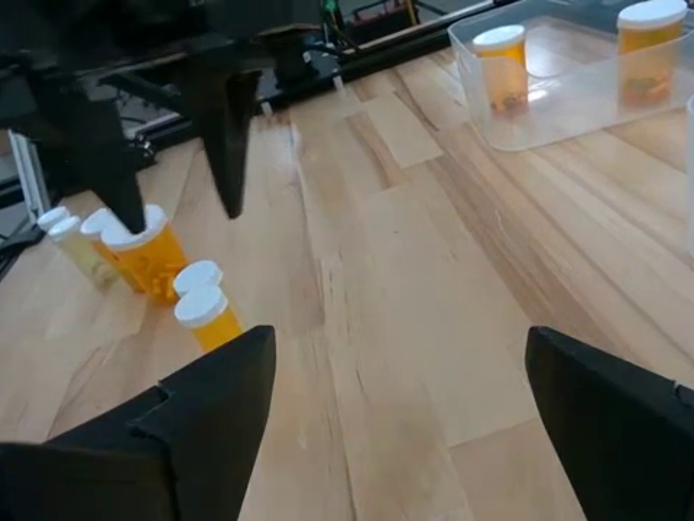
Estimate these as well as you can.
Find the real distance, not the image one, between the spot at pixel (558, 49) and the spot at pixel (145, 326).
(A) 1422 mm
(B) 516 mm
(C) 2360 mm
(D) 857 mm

B

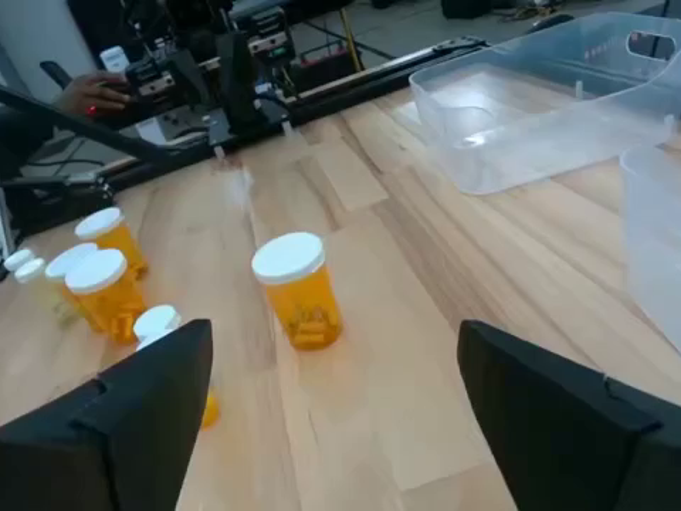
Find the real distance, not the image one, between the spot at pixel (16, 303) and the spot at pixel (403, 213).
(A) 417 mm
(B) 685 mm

A

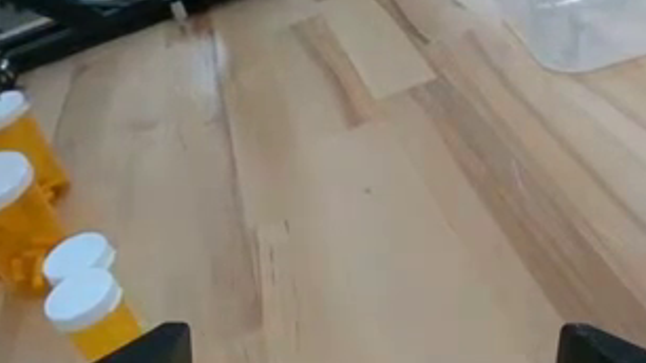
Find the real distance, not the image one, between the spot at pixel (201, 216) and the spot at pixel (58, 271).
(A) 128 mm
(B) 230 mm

A

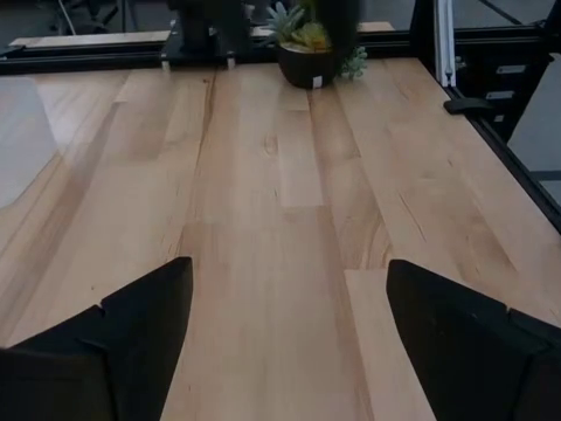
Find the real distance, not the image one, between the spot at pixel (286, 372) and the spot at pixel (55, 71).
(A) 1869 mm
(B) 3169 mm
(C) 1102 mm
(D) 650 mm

D

